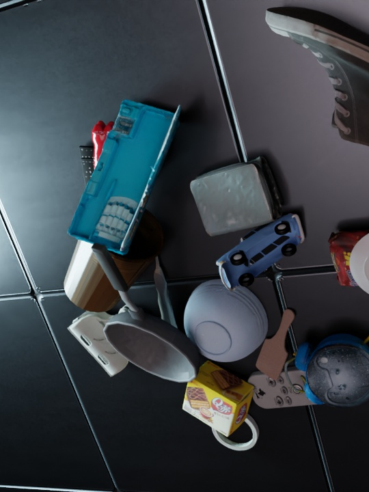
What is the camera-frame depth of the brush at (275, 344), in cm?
107.5
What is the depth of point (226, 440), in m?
1.19
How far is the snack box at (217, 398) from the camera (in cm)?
113.2
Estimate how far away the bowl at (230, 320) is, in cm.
106.6
